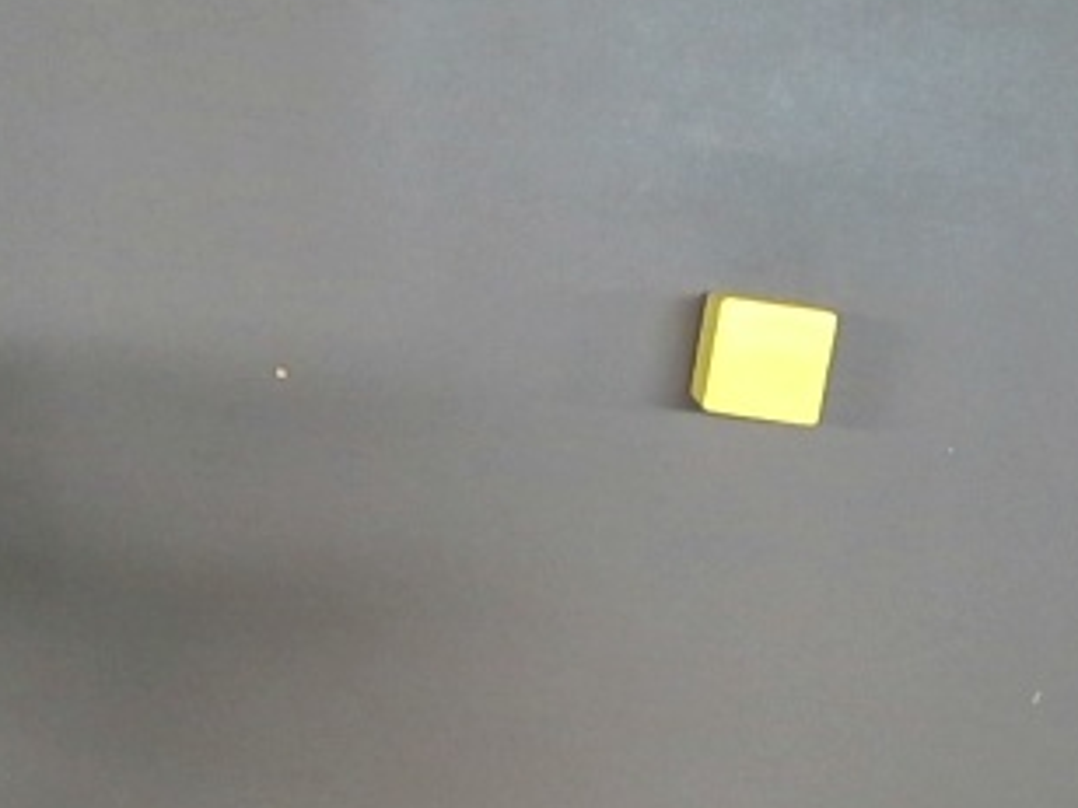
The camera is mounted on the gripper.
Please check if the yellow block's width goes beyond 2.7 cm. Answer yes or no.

Yes

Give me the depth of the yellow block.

58 cm

